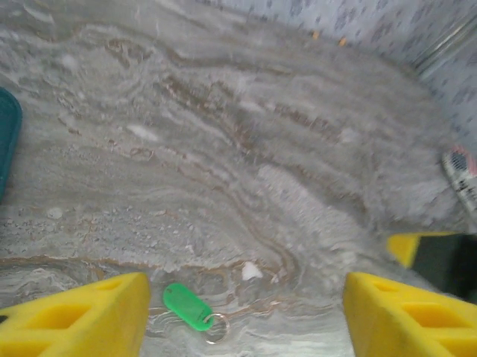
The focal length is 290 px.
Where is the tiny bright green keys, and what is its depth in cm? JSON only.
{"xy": [188, 306], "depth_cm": 24.3}
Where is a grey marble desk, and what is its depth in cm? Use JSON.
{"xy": [223, 149], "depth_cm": 34.3}
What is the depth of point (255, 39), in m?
0.482
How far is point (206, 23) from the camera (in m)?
0.445
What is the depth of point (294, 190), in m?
0.359
